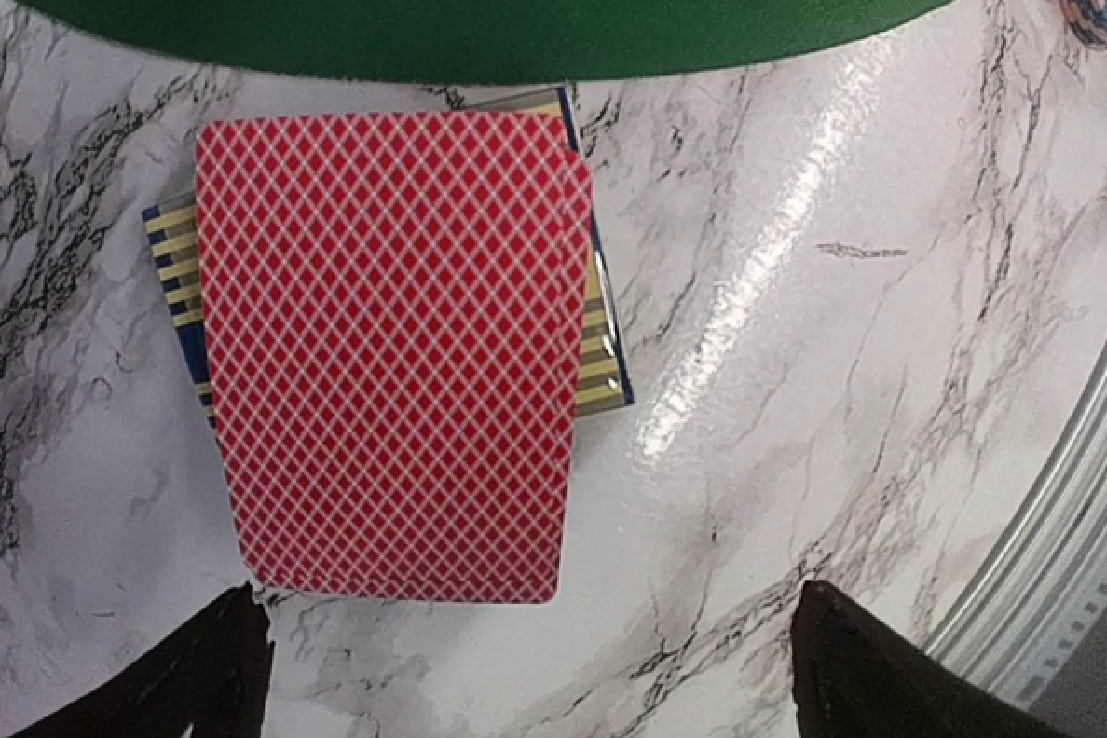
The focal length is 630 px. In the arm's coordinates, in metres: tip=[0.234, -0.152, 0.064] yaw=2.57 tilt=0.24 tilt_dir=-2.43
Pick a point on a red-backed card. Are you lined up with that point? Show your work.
Red-backed card: pixel (392, 261)
Going straight down, the gripper lands at: (519, 555)
Offset right in the image: about -0.020 m
Offset up in the image: about 0.057 m
Image right, in the arm's axes = (cos(yaw), sin(yaw)) = (cos(2.57), sin(2.57)) = (-0.841, 0.541)
Image up, in the arm's axes = (-sin(yaw), cos(yaw)) = (-0.541, -0.841)
Move = offset right * image right + offset up * image up = -0.020 * (-0.841, 0.541) + 0.057 * (-0.541, -0.841) = (-0.014, -0.059) m
Target = tip + move = (0.234, -0.152) + (-0.014, -0.059) = (0.220, -0.211) m
Distance to move = sqrt((-0.014)^2 + (-0.059)^2) = 0.061 m
Lined up (within 0.02 m)? 0.061 >= 0.02, so no
